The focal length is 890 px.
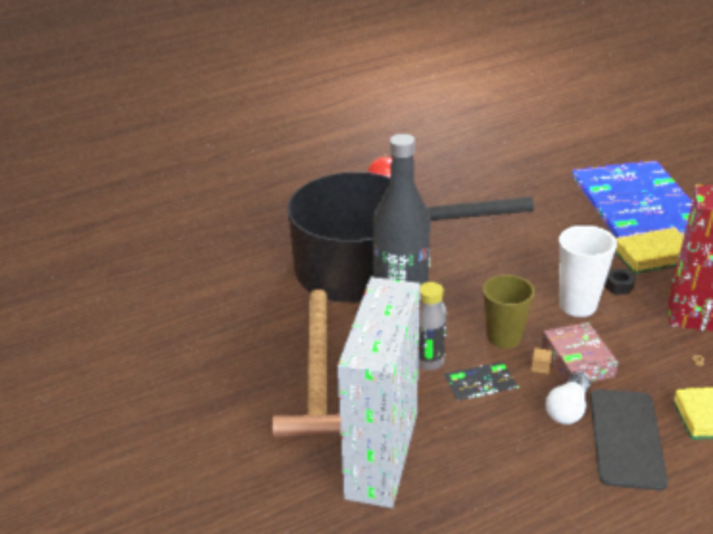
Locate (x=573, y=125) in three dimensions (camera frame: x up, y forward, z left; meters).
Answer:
(0.276, 1.790, -0.425)

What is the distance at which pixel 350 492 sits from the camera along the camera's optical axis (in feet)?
3.40

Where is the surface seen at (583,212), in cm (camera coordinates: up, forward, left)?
(9.1, 153.6, -38.2)

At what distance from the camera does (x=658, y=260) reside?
1.38 metres

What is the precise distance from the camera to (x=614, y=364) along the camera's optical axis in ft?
3.90

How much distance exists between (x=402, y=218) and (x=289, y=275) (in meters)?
0.31

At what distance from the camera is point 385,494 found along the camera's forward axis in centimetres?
102.2

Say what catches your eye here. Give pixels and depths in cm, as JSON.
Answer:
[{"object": "hammer", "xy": [316, 383], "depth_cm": 117.1}, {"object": "cup", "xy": [506, 317], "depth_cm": 121.7}]

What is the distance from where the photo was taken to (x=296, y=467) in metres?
1.09

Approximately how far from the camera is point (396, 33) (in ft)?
7.26

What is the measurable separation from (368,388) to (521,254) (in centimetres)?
58.8

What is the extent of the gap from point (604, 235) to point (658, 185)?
1.151ft

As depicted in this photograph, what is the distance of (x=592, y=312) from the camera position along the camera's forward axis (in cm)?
131.6

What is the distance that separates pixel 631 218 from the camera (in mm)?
1497
